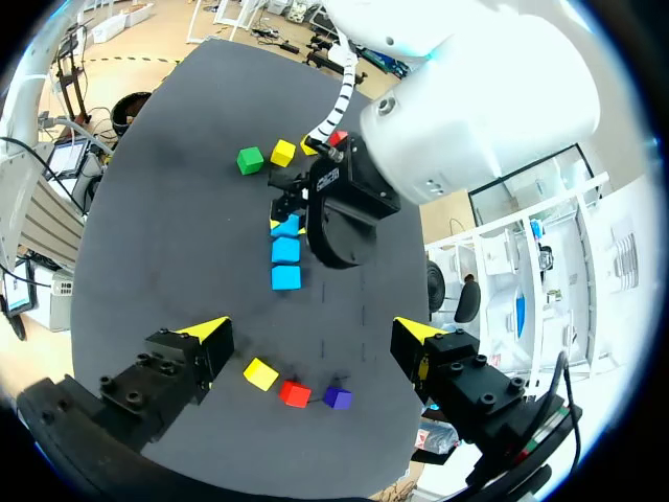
(1) How far off is the spot at pixel (208,117) from whoever took this picture? A rough figure will do.
Solution: Estimated at 31cm.
(2) What distance is the spot at pixel (395,60) from the camera at? A rough figure will do.
Solution: The spot at pixel (395,60) sits about 297cm away.
(3) distance from the spot at pixel (404,234) to the spot at pixel (279,265)? A rough figure will do.
Solution: Estimated: 31cm.
(4) What's the camera depth reading for the spot at pixel (404,234)? A rough figure will do.
Solution: Around 49cm.
